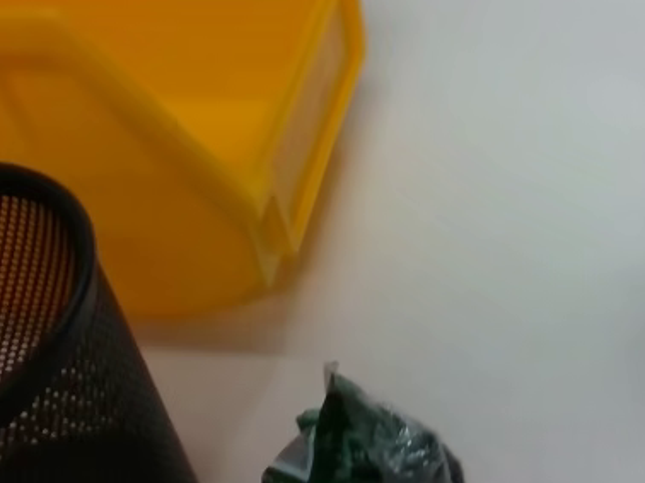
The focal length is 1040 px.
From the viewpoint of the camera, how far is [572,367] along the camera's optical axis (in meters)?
0.292

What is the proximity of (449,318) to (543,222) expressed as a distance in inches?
1.98

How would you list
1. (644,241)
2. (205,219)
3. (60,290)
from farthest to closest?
(644,241) > (205,219) > (60,290)

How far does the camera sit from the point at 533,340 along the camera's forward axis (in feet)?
0.991

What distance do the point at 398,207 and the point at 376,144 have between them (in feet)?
0.122

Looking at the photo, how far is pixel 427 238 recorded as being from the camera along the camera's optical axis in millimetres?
341

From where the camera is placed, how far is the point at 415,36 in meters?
0.431

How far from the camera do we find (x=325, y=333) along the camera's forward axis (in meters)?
0.319

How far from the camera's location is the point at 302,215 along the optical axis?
313mm

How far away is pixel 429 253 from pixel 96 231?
105mm

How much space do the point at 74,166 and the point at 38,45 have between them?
42 mm

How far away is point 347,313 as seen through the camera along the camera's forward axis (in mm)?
323

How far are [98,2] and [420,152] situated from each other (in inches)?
5.16

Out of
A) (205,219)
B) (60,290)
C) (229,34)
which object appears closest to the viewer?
(60,290)

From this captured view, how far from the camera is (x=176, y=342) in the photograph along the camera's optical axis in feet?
1.074

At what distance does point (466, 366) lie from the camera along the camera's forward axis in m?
0.300

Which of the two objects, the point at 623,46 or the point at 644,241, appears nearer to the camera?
the point at 644,241

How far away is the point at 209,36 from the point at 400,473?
0.200 m

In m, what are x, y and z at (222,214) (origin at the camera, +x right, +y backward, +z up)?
(-0.027, -0.282, 0.007)

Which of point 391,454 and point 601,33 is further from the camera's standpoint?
point 601,33

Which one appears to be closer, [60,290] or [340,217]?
[60,290]

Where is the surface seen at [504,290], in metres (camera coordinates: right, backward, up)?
(0.056, -0.318, -0.015)

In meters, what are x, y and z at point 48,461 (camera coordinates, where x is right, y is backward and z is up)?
(-0.051, -0.201, -0.042)
